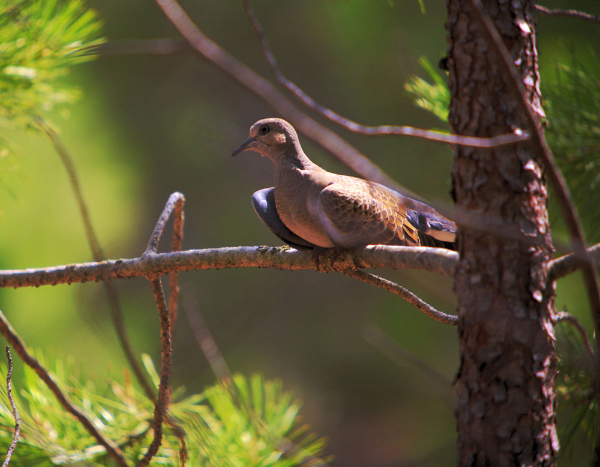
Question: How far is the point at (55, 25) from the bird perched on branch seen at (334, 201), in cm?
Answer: It's about 30.7 cm.

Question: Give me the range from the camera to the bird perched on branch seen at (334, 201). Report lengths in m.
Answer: The bird perched on branch seen at (334, 201) sits about 0.755 m away.

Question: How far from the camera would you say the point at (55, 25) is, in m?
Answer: Roughly 0.744 m from the viewpoint.

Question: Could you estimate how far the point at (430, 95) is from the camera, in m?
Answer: Roughly 0.763 m from the viewpoint.

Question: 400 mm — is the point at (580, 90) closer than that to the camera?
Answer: nope

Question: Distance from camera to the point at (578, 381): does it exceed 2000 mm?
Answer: nope

